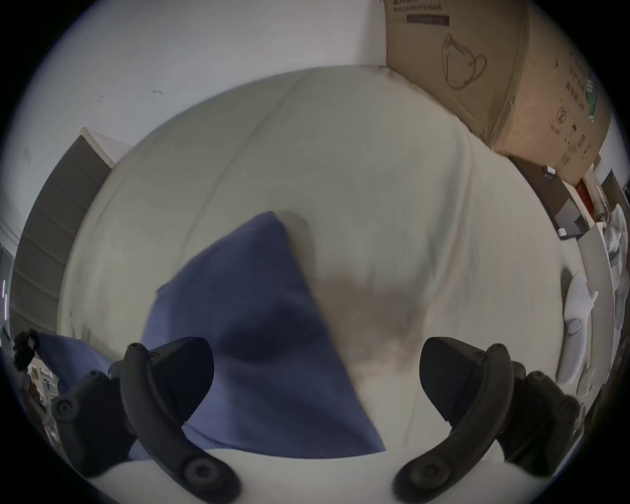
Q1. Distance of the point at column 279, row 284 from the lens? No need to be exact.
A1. about 12 cm

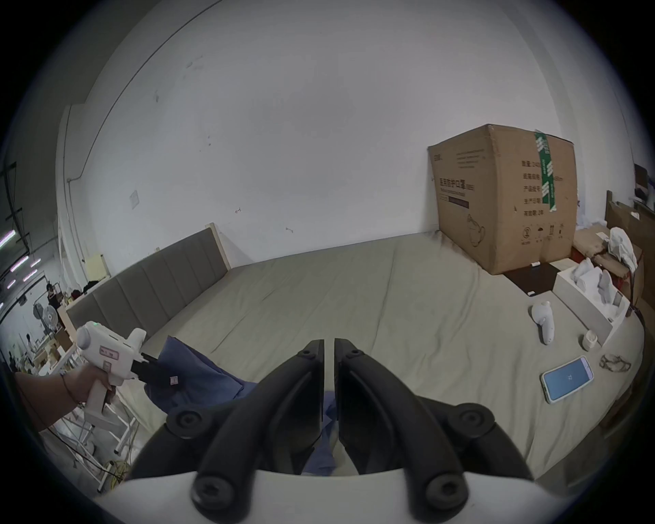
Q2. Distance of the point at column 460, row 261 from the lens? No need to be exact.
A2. about 65 cm

